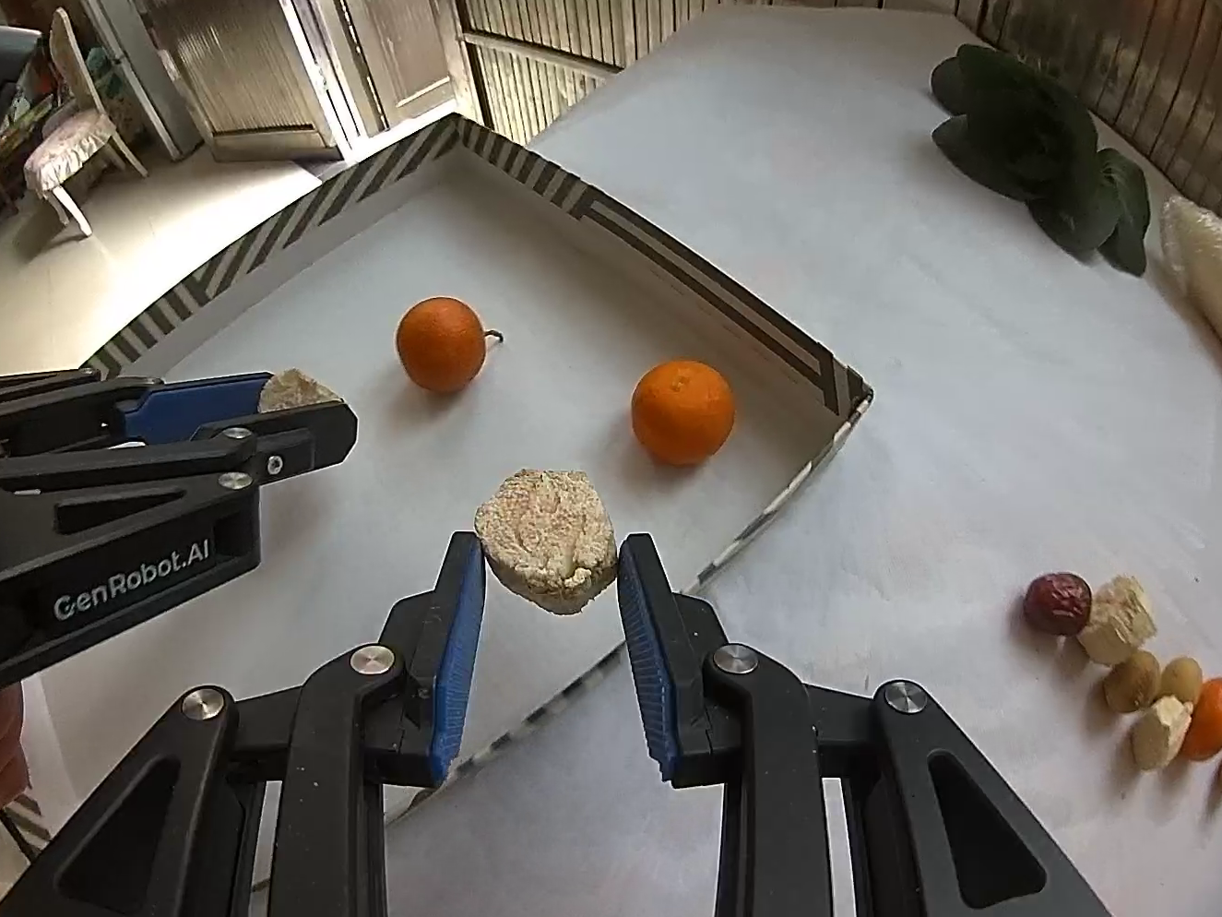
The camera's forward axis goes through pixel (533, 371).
<question>What are the coordinates, in centimetres, of the pale beige fruit chunk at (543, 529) in a camera-centered frame with axes x right, y down, z forward?</question>
<answer>(0.1, 2.5, 11.6)</answer>
